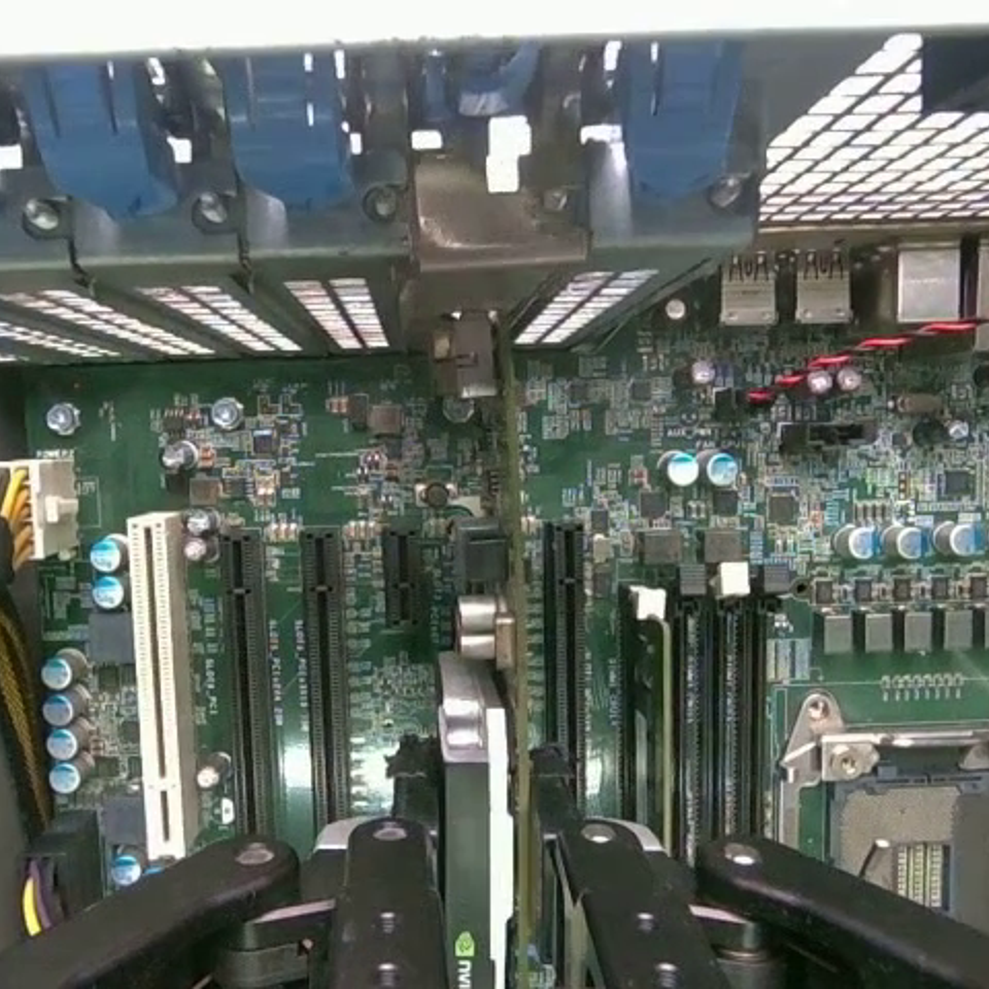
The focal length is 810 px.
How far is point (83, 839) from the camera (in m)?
0.204
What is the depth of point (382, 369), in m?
0.206
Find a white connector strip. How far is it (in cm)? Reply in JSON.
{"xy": [155, 534], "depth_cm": 19.5}
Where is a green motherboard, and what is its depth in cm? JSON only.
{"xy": [338, 479], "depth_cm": 20.7}
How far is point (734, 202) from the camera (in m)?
0.097
